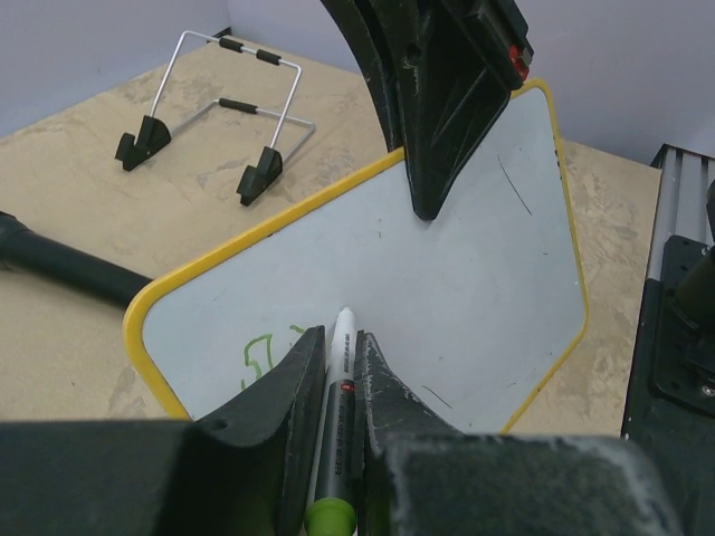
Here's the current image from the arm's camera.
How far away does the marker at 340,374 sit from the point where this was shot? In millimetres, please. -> About 135 mm.
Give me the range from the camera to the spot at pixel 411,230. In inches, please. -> About 9 in.
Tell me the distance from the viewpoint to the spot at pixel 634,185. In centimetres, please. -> It's about 52 cm away.
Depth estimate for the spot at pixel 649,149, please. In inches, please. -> Close to 23 in.
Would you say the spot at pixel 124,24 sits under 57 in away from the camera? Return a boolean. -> True
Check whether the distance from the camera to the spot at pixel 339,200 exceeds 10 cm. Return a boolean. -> True
